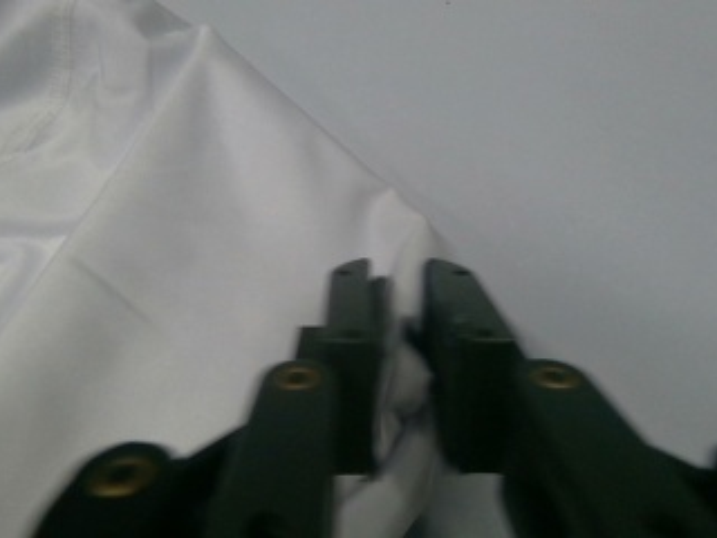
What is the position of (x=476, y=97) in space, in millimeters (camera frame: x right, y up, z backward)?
(37, 54, -154)

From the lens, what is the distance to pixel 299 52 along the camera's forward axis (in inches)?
6.76

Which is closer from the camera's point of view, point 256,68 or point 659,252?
point 659,252

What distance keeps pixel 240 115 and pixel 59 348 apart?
0.301ft

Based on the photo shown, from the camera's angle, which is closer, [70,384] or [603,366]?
[603,366]

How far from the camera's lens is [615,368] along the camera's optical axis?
4.33 inches

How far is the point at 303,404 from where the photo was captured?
0.211 ft

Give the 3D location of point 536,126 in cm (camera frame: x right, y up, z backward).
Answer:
(5.4, 4.3, -14.7)

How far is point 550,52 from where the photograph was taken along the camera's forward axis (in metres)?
0.16

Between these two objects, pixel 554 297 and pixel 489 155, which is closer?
pixel 554 297

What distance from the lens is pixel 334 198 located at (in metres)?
0.14

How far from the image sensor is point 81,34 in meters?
0.19

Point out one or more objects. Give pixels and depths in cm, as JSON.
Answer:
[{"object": "white fabric", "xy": [404, 370], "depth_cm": 9.1}]

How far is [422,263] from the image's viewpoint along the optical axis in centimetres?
10.6

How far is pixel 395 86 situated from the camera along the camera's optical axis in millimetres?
160

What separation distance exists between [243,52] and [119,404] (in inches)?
4.91

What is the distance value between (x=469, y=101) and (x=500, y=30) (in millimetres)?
38
